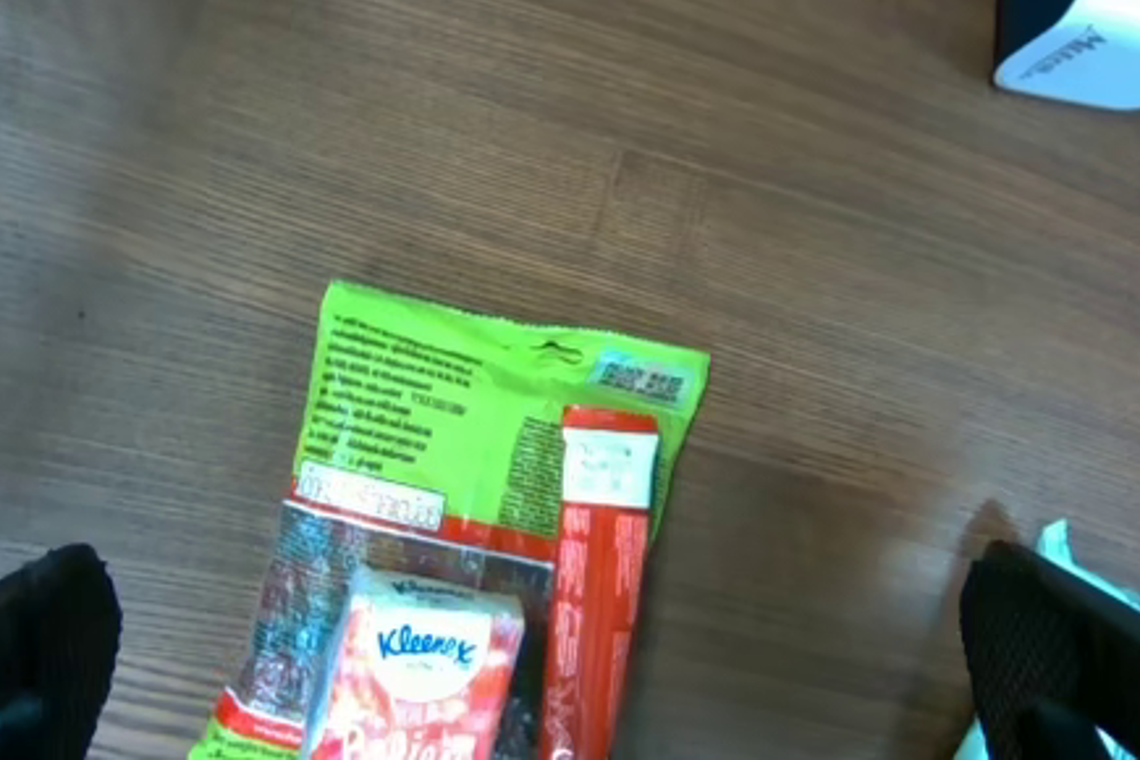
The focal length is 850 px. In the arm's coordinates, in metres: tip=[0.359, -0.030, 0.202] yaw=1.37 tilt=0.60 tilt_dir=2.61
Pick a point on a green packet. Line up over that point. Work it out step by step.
Green packet: at (446, 383)
Spot straight below the gripper: (416, 453)
Gap right in the picture ≈ 0.010 m
Gap up in the picture ≈ 0.022 m
Picture right, in the arm's axes = (cos(yaw), sin(yaw)) = (cos(1.37), sin(1.37)) = (0.199, 0.980)
Picture up, in the arm's axes = (-sin(yaw), cos(yaw)) = (-0.980, 0.199)
Move = gap right × picture right + gap up × picture up = 0.010 × (0.199, 0.980) + 0.022 × (-0.980, 0.199) = (-0.020, 0.014) m
New position = tip + move = (0.359, -0.030) + (-0.020, 0.014) = (0.339, -0.016) m
Length of the move = √((-0.020)² + 0.014²) = 0.024 m
Lined up before the move (within 0.02 m)? 0.024 ≥ 0.02, so no
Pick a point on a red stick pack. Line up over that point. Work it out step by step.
Red stick pack: at (598, 551)
Spot straight below the gripper: (416, 453)
Gap right in the picture ≈ 0.060 m
Gap up in the picture ≈ -0.033 m
Picture right, in the arm's axes = (cos(yaw), sin(yaw)) = (cos(1.37), sin(1.37)) = (0.199, 0.980)
Picture up, in the arm's axes = (-sin(yaw), cos(yaw)) = (-0.980, 0.199)
Move = gap right × picture right + gap up × picture up = 0.060 × (0.199, 0.980) + (-0.033) × (-0.980, 0.199) = (0.044, 0.052) m
New position = tip + move = (0.359, -0.030) + (0.044, 0.052) = (0.403, 0.022) m
Length of the move = √(0.044² + 0.052²) = 0.068 m
Lined up before the move (within 0.02 m)? 0.068 ≥ 0.02, so no
